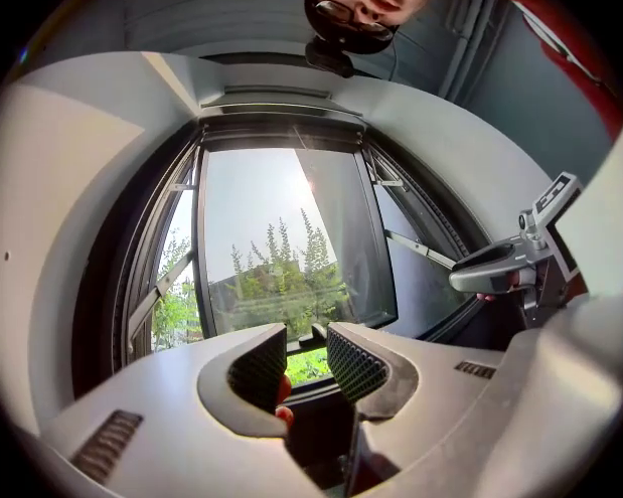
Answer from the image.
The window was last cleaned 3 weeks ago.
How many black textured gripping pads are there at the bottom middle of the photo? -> Two.
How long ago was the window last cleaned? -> It was last cleaned 3 weeks ago.
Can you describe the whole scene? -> A pale gripper with dark textured pads points towards an open, dark-framed window in a light wall, with green plants and bright sky outside. Another hand-held device with a grey handle is on the right. Part of the face of someone wearing glasses shows at the top.
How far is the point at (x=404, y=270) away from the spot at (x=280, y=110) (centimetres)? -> 81.0 cm
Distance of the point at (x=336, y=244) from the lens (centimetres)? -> 56.3 cm
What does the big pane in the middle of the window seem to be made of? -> It seems to be made of glass.
